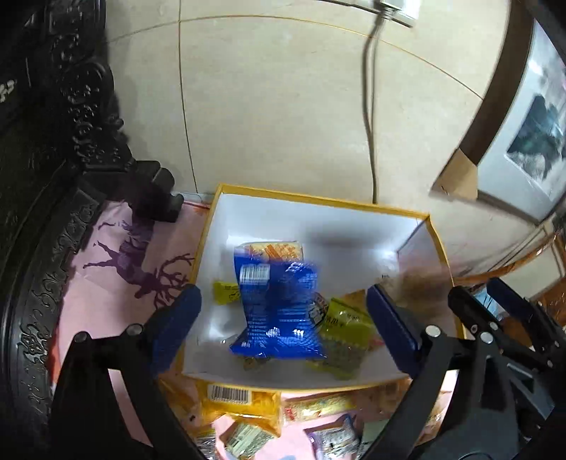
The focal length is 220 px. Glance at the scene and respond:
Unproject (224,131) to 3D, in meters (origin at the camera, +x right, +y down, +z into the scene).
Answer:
(-0.092, -0.148, 0.312)

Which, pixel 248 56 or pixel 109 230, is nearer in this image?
pixel 248 56

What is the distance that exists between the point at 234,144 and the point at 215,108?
0.070m

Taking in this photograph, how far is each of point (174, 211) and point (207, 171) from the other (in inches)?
3.77

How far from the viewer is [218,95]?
0.862 feet

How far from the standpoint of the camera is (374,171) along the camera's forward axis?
35.4 centimetres

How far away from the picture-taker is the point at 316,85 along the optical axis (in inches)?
9.75

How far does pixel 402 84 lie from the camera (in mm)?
224

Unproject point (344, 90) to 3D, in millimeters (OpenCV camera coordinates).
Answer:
(85, -185, 249)

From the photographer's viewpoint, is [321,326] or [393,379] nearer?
[393,379]

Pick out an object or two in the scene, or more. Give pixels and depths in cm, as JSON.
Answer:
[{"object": "pink cloth", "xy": [116, 279], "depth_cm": 28.0}, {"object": "orange packet", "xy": [274, 251], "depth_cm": 32.3}, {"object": "yellow packet", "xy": [224, 292], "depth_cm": 28.6}, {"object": "green packet", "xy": [345, 328], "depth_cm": 25.2}, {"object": "yellow box", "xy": [321, 201], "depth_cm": 28.4}, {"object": "blue snack bag", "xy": [278, 311], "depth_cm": 19.4}]

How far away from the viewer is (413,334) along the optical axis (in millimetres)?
67

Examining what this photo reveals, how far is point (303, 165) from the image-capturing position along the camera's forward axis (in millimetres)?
361

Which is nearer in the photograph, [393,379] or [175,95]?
[393,379]

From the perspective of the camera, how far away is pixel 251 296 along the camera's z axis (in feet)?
0.643

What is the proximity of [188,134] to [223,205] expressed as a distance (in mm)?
146

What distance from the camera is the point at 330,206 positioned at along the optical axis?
0.289m

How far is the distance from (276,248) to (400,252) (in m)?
0.238
